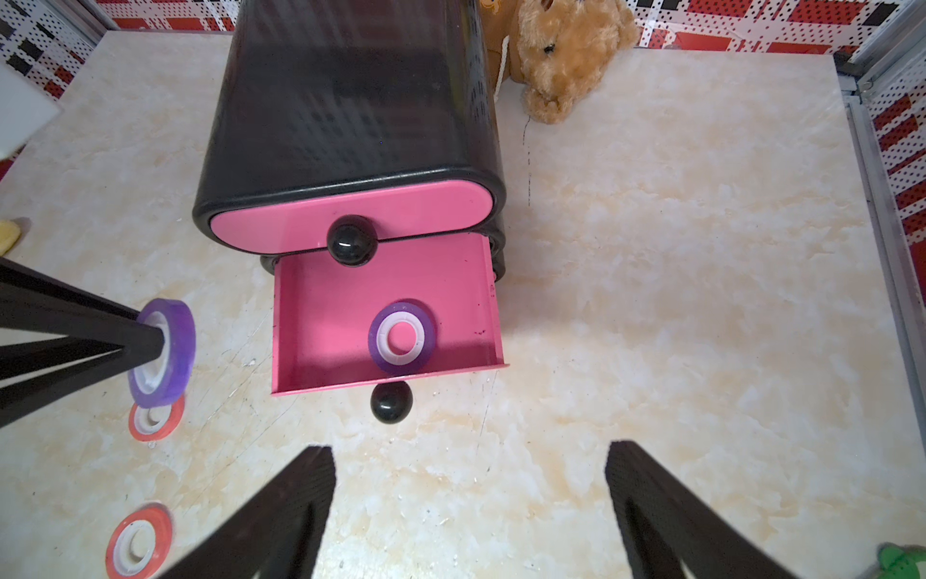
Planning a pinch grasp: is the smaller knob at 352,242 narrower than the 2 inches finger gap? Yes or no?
Yes.

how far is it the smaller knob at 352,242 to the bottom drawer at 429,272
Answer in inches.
3.7 inches.

